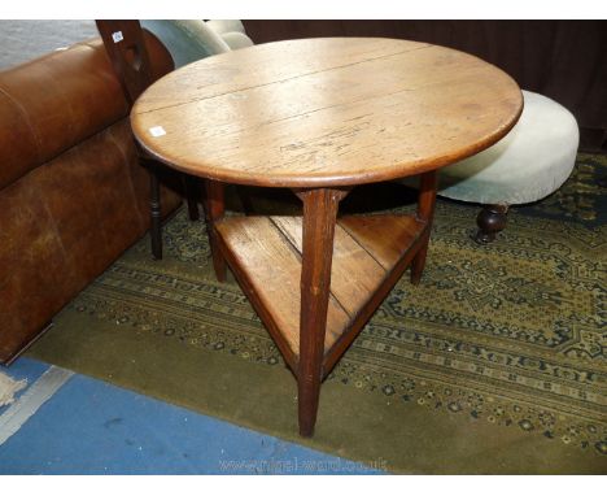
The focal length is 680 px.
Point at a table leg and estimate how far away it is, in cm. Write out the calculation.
Location: (315, 297)
Opposite edges: (305, 435), (321, 188)
Size in pixels = sqrt((321 - 305)^2 + (435 - 188)^2) = 248 px
Real size ≈ 45.2 cm
Depth = focal length * real size / size in pixels = 680 * 45.2 / 248 = 123.9 cm
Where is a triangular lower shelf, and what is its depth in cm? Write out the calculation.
Location: (348, 273)
Opposite edges: (239, 278), (407, 257)
Size in pixels = sqrt((407 - 239)^2 + (278 - 257)^2) = 169 px
Real size ≈ 38.7 cm
Depth = focal length * real size / size in pixels = 680 * 38.7 / 169 = 155.7 cm
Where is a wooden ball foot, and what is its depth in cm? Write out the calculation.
Location: (490, 222)
Opposite edges: (477, 242), (502, 205)
Size in pixels = sqrt((502 - 477)^2 + (242 - 205)^2) = 45 px
Real size ≈ 12.2 cm
Depth = focal length * real size / size in pixels = 680 * 12.2 / 45 = 184.4 cm
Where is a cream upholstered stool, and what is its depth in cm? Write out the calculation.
Location: (516, 165)
Opposite edges: (471, 201), (572, 116)
Size in pixels = sqrt((572 - 471)^2 + (201 - 116)^2) = 132 px
Real size ≈ 35.2 cm
Depth = focal length * real size / size in pixels = 680 * 35.2 / 132 = 181.3 cm
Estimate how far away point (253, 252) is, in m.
1.573
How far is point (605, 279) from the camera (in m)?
1.804
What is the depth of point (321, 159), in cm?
115.1
